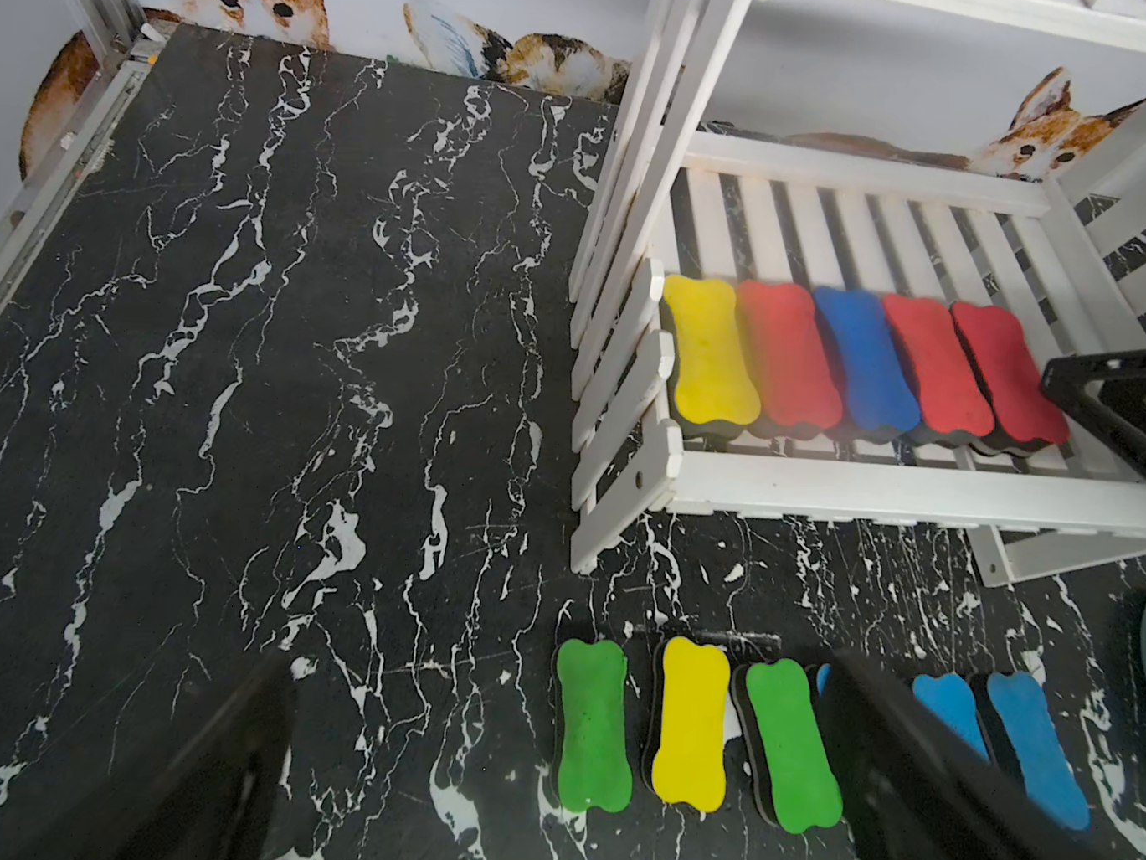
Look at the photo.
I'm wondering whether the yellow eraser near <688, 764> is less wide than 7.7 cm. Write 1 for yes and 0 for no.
1
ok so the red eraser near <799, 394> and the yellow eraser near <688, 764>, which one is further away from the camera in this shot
the yellow eraser
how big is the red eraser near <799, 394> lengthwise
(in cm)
6.8 cm
